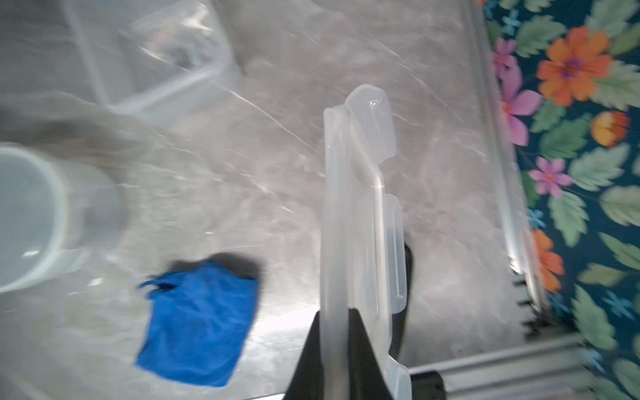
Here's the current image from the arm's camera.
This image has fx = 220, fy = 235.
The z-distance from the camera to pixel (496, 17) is 0.385 metres.
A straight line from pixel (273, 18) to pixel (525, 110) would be 0.435 metres long.
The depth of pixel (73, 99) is 0.353 metres.
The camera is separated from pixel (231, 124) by 0.353 metres.
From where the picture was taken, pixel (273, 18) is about 0.364 metres away.
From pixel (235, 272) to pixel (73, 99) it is 0.361 metres.
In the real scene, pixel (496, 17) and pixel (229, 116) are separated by 0.477 metres, point to point.
